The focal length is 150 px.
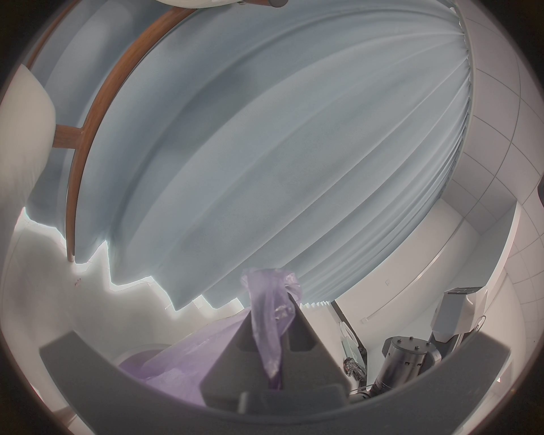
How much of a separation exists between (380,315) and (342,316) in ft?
1.85

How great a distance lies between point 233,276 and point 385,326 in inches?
96.28

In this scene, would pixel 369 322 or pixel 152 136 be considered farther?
pixel 369 322

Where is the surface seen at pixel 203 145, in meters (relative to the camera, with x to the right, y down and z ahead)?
(-0.102, -0.109, 0.198)

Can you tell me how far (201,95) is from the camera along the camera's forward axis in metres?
0.21

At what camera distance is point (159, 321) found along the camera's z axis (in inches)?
13.57

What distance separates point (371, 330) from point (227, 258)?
8.264 feet

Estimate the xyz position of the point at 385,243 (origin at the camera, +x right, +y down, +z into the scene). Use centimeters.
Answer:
(102.1, 23.2, 110.3)

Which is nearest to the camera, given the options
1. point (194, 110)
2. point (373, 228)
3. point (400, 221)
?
point (194, 110)

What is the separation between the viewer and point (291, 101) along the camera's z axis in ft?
0.70

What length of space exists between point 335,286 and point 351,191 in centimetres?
127.1

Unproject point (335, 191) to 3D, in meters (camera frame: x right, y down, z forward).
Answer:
(0.193, -0.081, 0.416)

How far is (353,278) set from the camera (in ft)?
4.97

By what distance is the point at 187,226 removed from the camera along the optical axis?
34.7 cm

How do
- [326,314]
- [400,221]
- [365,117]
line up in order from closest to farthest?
[365,117], [400,221], [326,314]

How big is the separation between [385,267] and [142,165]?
263.5 centimetres

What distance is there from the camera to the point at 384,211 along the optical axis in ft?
2.08

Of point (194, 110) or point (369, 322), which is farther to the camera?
point (369, 322)

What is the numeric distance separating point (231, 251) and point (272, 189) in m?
0.18

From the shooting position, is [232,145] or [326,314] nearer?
[232,145]

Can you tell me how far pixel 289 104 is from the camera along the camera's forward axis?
21.7cm

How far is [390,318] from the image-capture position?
57.99 inches

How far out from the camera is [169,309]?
0.41 metres
